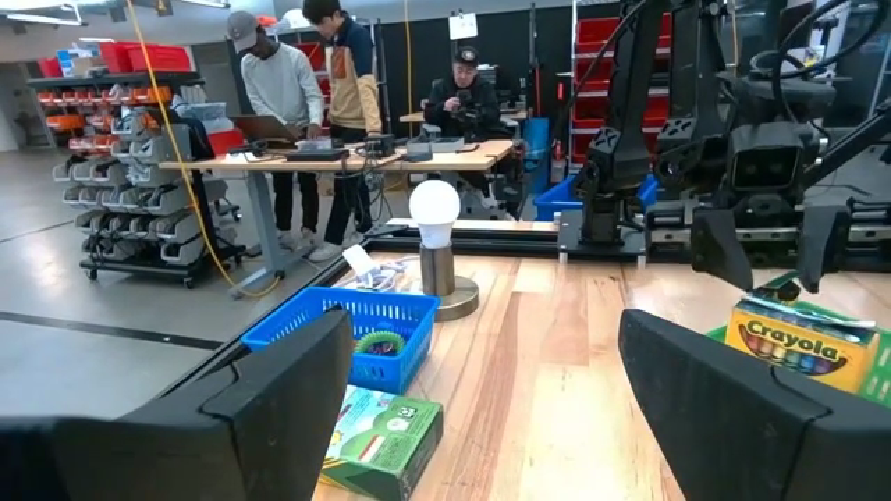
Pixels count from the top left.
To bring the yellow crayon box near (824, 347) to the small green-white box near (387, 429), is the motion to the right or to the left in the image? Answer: left
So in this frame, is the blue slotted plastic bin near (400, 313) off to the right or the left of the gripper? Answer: left
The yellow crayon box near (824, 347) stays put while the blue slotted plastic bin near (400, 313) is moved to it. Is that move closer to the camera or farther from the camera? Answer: closer
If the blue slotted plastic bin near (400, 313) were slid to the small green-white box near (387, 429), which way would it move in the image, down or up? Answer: down
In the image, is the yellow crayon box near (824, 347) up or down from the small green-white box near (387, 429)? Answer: up
